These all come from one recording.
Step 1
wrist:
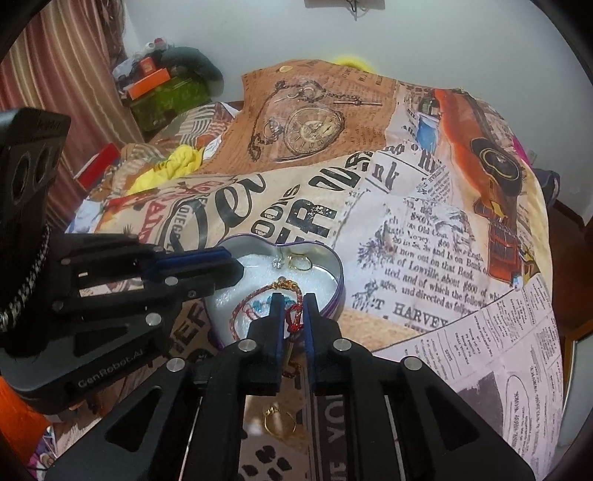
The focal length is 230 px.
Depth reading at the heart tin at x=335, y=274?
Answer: Roughly 5.9 inches.
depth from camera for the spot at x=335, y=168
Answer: Roughly 9.6 inches.
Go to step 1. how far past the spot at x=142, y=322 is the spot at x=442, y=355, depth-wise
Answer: Roughly 1.8 inches.
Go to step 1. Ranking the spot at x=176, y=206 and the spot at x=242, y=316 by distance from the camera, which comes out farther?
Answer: The spot at x=176, y=206.
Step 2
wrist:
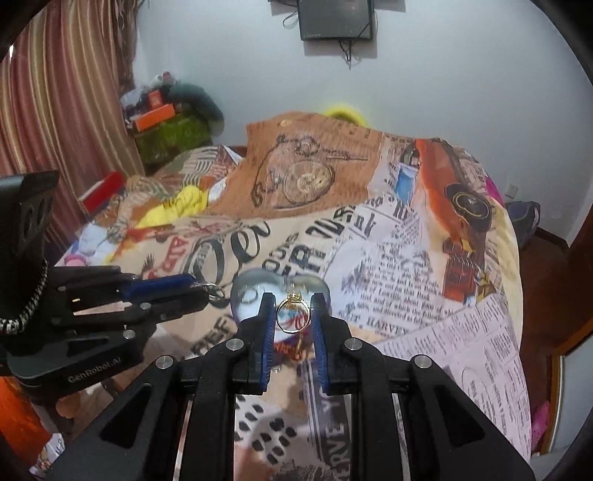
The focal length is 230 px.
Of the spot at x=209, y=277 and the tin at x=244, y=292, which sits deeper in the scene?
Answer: The spot at x=209, y=277.
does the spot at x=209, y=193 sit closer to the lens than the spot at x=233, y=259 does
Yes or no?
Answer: No.
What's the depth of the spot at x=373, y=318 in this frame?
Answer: Roughly 8.7 inches.
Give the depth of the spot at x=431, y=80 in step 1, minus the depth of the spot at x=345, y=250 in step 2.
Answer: 19.5 inches.
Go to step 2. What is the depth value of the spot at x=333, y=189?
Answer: Roughly 19.0 inches.
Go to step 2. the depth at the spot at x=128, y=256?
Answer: Roughly 12.9 inches.
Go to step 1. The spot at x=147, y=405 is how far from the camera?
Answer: Roughly 1.9 inches.
